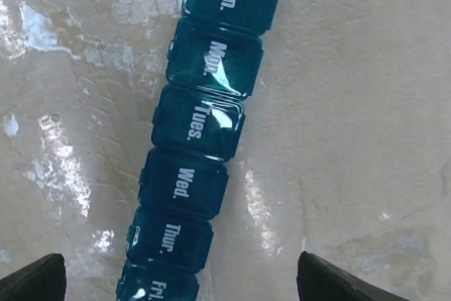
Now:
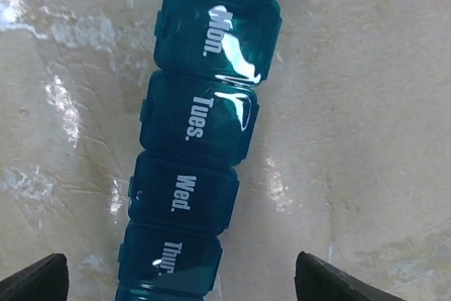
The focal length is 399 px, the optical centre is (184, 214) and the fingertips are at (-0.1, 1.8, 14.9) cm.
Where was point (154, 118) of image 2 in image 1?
[164, 122]
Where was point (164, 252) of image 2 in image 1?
[165, 233]
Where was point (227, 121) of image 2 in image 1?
[221, 126]
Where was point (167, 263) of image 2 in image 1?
[168, 242]
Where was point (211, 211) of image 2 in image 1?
[205, 199]
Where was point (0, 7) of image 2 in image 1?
[45, 33]
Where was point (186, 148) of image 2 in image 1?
[187, 147]
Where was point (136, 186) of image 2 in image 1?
[146, 176]
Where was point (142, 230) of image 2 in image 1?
[149, 213]
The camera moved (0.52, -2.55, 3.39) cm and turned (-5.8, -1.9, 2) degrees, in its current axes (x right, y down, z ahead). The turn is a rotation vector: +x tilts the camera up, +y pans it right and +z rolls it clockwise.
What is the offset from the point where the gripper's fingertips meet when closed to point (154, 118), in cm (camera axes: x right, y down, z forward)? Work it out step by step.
In image 1: (164, 122)
Lens distortion: small
With the camera's turn undone = (164, 122) rotated by (5.8, 1.9, -2) degrees = (173, 79)
Parallax in y = 79 - 118 = -39 px
Pixels from centre = 79 - 214 = -135 px
Depth = (focal length * move down - pixels from centre * move ahead) / parallax = (399 * (-2.55) - (-135) * 3.39) / (-39) = (-1017.45 - (-457.65)) / (-39) = -559.8 / (-39) = 14.4 cm
Right of the camera = (x - centre x) * depth / focal length = (154 - 184) * 14.4 / 399 = -1.1 cm
Down from the camera = (y - centre y) * depth / focal length = (118 - 214) * 14.4 / 399 = -3.5 cm
From the fingertips = (right, down, depth) - fingertips = (-1.1, -3.5, 14.4) - (-0.1, 1.8, 14.9) = (-1.0, -5.3, -0.5) cm
Between the fingers? no
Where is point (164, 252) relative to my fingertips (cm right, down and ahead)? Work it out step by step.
In image 1: (165, 233)
Lens distortion: small
With the camera's turn undone = (165, 233) rotated by (5.8, 1.9, -2) degrees = (178, 193)
Parallax in y = 193 - 252 = -59 px
Pixels from centre = 193 - 214 = -21 px
Depth = (focal length * move down - pixels from centre * move ahead) / parallax = (399 * (-2.55) - (-21) * 3.39) / (-59) = (-1017.45 - (-71.19)) / (-59) = -946.26 / (-59) = 16.0 cm
Right of the camera = (x - centre x) * depth / focal length = (164 - 184) * 16.0 / 399 = -0.8 cm
Down from the camera = (y - centre y) * depth / focal length = (252 - 214) * 16.0 / 399 = 1.5 cm
From the fingertips = (right, down, depth) - fingertips = (-0.8, 1.5, 16.0) - (-0.1, 1.8, 14.9) = (-0.7, -0.3, 1.1) cm
Between the fingers? maybe
